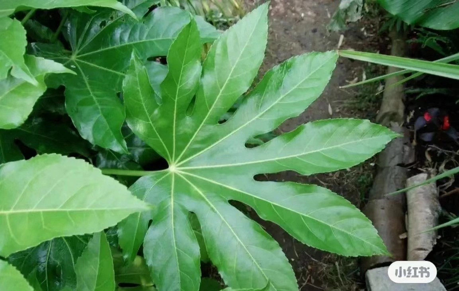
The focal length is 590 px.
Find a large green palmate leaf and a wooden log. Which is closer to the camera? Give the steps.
Large green palmate leaf: pixel (110, 63), depth ≈ 96.3 cm
Wooden log: pixel (422, 217), depth ≈ 140.0 cm
Compare the depths: 96.3 < 140.0
Closer to the camera: large green palmate leaf
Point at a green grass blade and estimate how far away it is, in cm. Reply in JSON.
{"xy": [378, 78], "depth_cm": 102.7}
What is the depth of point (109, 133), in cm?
87.7
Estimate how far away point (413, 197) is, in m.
1.45
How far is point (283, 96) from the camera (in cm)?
91.1
